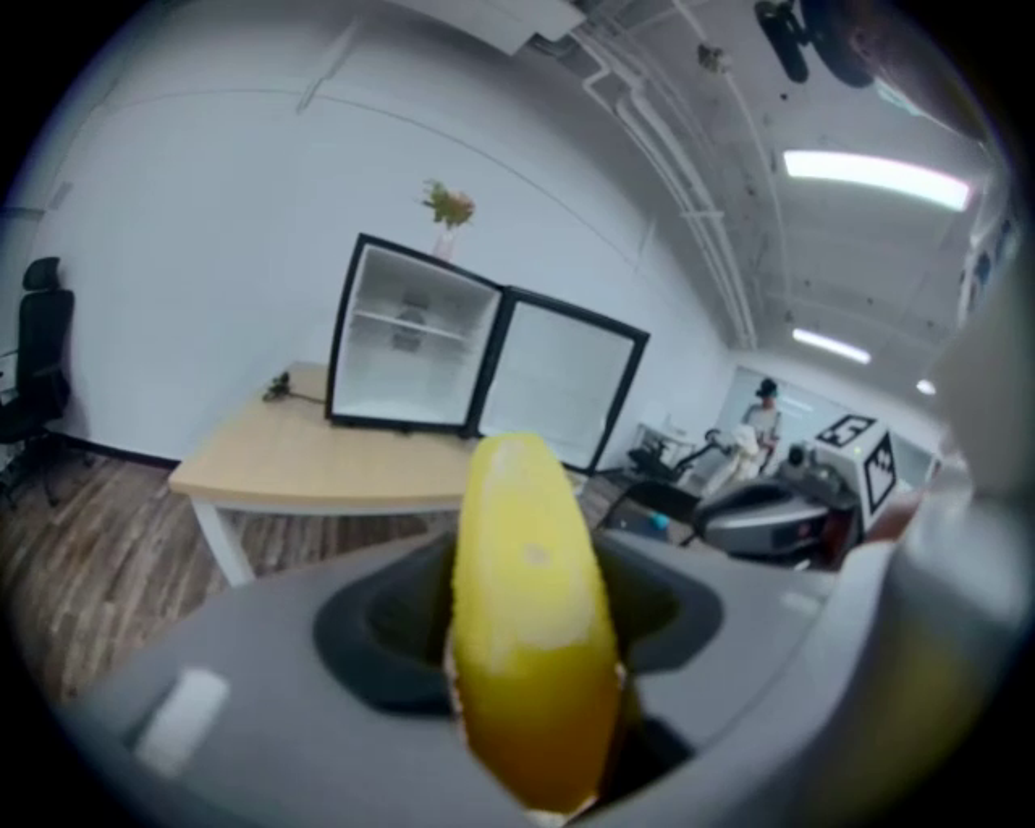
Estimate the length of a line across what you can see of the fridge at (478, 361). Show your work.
Actual span ≈ 46.9 cm
Endpoints: (455, 432), (504, 284)
Span in pixels = √((504 − 455)² + (432 − 284)²) = 156 px
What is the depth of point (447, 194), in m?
0.589
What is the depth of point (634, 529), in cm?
117.9
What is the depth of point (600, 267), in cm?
166.7
